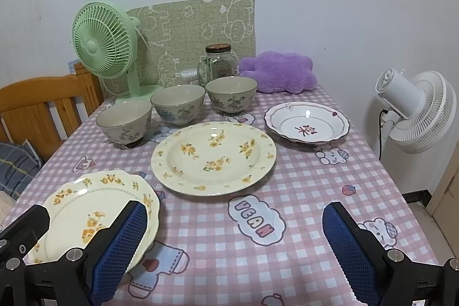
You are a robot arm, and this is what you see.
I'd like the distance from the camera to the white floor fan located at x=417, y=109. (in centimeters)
58.1 cm

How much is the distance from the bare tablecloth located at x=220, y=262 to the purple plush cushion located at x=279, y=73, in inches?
21.2 in

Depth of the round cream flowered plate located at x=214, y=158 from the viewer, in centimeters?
43.0 cm

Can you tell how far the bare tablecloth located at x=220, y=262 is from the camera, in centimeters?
26.1 cm

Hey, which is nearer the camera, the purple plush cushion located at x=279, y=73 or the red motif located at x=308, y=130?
The red motif

